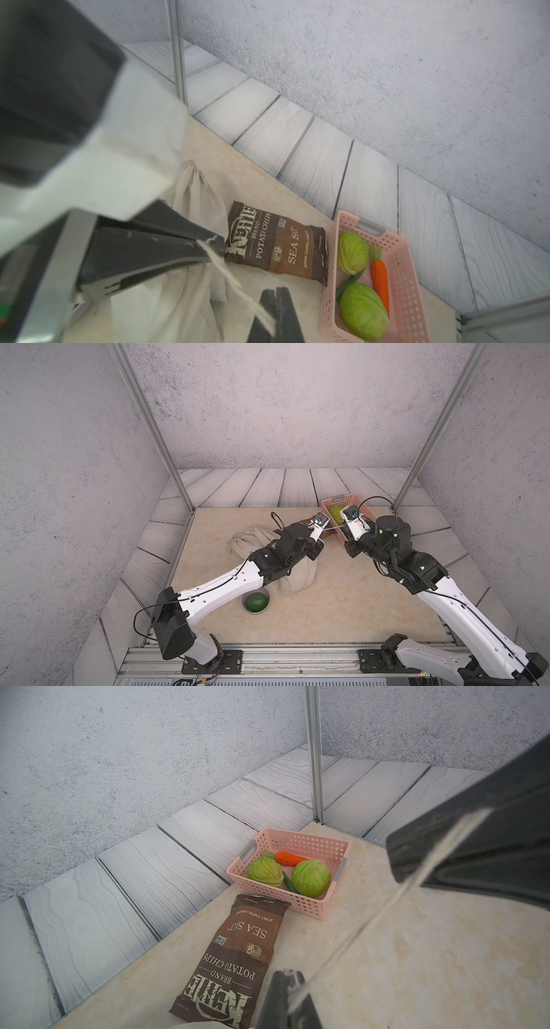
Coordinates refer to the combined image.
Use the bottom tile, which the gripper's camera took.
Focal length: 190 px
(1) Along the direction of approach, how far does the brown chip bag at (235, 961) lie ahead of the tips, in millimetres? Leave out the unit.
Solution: 197
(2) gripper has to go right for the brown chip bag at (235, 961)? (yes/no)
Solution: No
